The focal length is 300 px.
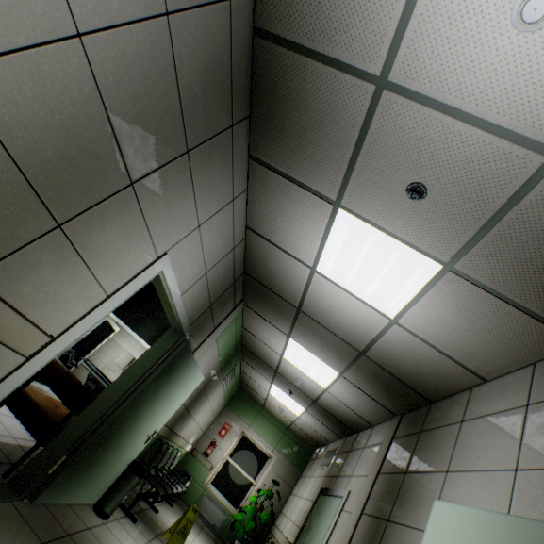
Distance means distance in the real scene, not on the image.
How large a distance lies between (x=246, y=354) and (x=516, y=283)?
6044 mm

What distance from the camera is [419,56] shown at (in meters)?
1.55

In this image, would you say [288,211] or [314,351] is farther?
[314,351]

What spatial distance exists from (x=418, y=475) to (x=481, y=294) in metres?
2.03

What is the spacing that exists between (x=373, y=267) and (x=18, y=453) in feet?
15.1

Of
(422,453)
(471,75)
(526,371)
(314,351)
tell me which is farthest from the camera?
(314,351)

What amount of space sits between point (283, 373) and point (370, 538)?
3461mm

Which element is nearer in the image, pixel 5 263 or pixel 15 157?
pixel 15 157

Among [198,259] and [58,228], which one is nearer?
[58,228]

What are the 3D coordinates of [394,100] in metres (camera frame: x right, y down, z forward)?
(0.74, -1.04, 1.77)

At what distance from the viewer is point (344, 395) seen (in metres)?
5.25

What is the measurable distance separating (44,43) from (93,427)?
3.56m

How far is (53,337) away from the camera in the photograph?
6.89 feet

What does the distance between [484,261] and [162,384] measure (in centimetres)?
382

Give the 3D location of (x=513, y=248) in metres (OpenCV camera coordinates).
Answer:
(1.57, -0.15, 1.91)

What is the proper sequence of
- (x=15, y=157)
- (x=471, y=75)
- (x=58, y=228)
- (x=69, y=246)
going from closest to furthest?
(x=15, y=157) → (x=471, y=75) → (x=58, y=228) → (x=69, y=246)

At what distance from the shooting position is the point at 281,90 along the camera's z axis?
218 cm

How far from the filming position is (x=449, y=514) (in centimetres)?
198

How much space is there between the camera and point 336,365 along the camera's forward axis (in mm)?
4675

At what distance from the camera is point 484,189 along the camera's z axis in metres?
1.79

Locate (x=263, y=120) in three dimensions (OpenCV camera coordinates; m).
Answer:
(-0.07, -1.26, 2.46)

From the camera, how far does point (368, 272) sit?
9.50 ft

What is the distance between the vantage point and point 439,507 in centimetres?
209
